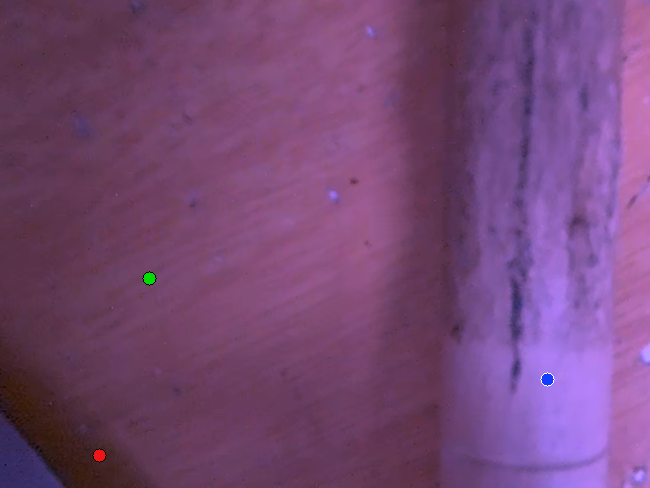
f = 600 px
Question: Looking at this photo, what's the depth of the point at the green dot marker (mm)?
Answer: The distance between the lens and the point at the green dot marker is 102 millimeters.

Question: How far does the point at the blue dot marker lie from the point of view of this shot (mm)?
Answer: From the lens, the point at the blue dot marker is about 67 millimeters away.

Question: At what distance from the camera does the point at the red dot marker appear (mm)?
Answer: The distance between the lens and the point at the red dot marker is 105 millimeters.

